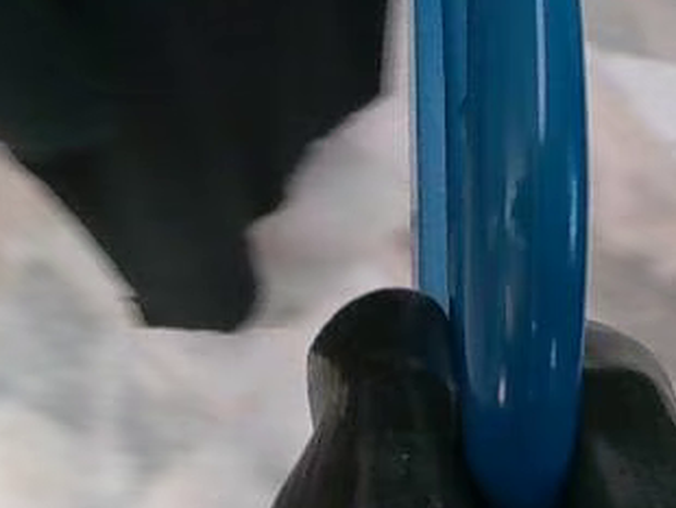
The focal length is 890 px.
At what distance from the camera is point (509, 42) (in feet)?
0.21

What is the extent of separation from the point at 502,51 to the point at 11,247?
874 millimetres

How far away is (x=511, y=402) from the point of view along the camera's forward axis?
6.3cm

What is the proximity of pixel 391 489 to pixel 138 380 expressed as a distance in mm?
775

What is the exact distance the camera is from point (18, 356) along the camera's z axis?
82.5 cm

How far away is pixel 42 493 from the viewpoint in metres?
0.76

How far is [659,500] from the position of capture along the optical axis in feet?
0.20

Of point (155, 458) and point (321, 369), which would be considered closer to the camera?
point (321, 369)

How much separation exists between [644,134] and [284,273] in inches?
16.60

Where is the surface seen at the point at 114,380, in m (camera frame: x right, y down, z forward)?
(-0.199, 0.114, 0.809)

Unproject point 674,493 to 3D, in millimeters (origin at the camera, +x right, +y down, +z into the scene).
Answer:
(24, 17, 60)

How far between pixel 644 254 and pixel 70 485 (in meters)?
0.57

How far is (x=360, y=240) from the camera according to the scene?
874 millimetres

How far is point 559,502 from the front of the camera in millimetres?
64

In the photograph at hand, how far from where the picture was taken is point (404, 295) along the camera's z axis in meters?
0.08

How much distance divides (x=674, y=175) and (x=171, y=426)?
569mm

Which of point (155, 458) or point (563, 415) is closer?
point (563, 415)

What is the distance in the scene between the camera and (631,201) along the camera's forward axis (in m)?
0.90

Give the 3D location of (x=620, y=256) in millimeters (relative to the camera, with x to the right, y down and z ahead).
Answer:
(282, 2, 863)

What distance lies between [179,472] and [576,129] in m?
0.74
